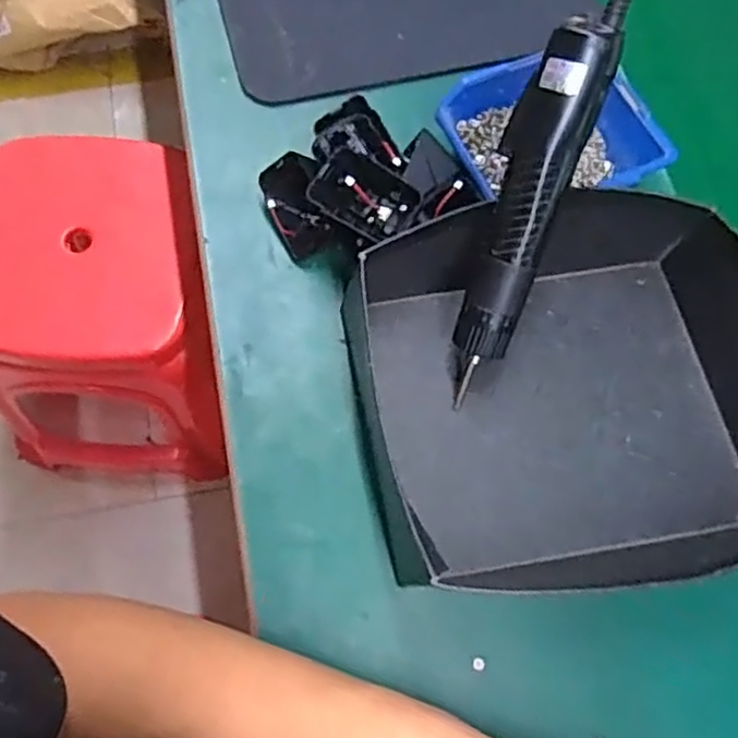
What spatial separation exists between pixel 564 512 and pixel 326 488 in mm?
146

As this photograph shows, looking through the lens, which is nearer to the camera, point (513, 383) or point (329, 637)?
point (329, 637)

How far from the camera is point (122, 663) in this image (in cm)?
33.8

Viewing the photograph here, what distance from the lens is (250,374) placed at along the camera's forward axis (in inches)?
19.58

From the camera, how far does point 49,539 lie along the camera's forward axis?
3.873ft

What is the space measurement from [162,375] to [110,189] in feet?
0.764

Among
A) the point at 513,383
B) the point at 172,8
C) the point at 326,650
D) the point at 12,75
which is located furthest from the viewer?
the point at 12,75

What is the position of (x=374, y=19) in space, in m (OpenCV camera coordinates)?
(0.005, -0.285, 0.588)

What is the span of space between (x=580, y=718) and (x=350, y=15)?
0.509 meters

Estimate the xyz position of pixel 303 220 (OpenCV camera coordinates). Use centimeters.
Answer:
(-4.7, -10.5, 52.4)

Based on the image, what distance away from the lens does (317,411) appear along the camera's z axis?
1.633 ft

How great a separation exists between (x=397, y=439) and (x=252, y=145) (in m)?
0.238

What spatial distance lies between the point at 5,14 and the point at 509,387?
1221mm

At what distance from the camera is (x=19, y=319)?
824mm

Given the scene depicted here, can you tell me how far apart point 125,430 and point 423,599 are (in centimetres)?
84.1

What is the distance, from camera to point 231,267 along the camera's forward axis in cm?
51.6

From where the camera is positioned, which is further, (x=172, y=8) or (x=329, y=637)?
(x=172, y=8)

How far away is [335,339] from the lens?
1.682ft

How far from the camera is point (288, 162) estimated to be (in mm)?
506

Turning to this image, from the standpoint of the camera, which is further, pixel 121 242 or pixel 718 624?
pixel 121 242

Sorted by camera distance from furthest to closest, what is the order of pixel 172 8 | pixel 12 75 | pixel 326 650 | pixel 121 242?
pixel 12 75
pixel 121 242
pixel 172 8
pixel 326 650

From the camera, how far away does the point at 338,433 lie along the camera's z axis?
0.495m

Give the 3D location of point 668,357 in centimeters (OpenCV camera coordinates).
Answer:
(19.7, -1.2, 54.1)
